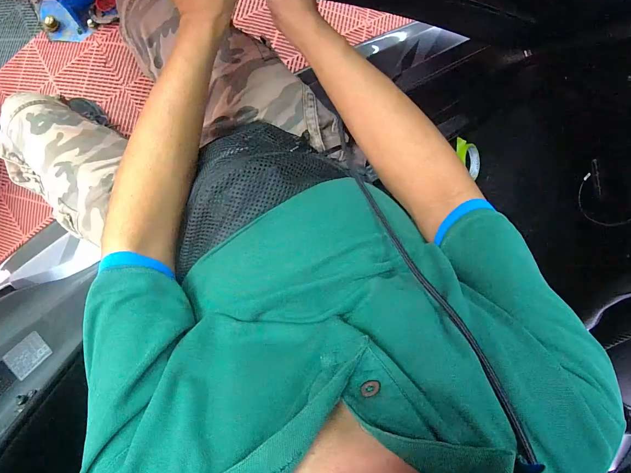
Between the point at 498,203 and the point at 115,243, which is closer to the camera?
the point at 115,243

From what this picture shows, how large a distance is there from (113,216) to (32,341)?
0.312 m

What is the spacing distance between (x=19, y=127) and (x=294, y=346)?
47.7cm

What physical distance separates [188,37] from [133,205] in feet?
0.556

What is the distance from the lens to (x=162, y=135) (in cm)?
26.4

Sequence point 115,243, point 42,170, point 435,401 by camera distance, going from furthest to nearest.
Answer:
point 42,170 > point 115,243 > point 435,401

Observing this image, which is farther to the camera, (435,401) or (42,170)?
(42,170)

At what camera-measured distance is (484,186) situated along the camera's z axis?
0.792 meters

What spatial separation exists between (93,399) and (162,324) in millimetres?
88

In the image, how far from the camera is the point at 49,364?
35.5cm

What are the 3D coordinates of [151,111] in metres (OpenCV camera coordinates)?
(-0.144, -0.115, 0.262)

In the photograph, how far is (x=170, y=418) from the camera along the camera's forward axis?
182 millimetres

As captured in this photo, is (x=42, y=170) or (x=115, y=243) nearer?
(x=115, y=243)

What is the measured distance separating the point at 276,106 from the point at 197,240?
7.66 inches

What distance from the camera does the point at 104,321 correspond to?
22.1 cm

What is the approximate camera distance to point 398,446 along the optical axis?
147 millimetres

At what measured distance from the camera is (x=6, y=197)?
0.758 m

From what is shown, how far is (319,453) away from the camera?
164 mm

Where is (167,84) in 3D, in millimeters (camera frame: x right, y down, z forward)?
(-130, -141, 264)

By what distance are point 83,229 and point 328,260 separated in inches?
12.67

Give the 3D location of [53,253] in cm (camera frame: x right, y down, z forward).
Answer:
(-58.0, 4.6, 58.6)

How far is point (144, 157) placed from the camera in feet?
0.854

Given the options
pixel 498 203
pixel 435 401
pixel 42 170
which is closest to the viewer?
pixel 435 401
